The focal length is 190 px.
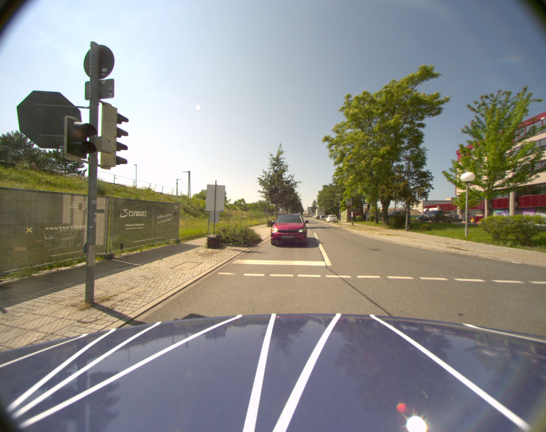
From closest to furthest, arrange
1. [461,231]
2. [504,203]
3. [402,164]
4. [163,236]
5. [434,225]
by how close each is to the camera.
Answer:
[163,236]
[461,231]
[434,225]
[402,164]
[504,203]

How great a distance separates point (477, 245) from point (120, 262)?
1452cm

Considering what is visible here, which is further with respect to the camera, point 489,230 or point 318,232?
point 318,232

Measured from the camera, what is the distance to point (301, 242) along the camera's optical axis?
929cm

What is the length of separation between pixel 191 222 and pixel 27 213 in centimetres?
1693

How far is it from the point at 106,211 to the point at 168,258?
2368 mm

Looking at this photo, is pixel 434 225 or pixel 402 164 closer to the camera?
pixel 434 225

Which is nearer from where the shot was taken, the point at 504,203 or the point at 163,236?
the point at 163,236

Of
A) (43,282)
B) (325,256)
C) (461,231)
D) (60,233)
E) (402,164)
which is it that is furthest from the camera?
(402,164)

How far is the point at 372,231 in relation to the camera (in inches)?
627

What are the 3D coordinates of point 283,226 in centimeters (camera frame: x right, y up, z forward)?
(49, -44, 986)

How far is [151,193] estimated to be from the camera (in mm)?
32877

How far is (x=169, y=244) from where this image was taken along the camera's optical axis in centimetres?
898

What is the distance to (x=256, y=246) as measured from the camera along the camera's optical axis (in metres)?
10.1

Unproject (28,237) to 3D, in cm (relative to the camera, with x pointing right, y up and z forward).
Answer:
(-552, -44, 432)

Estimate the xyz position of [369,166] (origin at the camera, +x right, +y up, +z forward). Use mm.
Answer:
(8357, 4533, 16802)

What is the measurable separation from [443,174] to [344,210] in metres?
23.0

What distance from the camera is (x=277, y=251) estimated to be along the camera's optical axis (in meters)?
8.78

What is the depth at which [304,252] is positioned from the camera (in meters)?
8.49

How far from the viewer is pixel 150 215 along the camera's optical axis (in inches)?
301

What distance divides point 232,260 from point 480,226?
11.6 m

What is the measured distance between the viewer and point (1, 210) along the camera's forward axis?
3902mm

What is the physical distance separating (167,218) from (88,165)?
19.2 ft
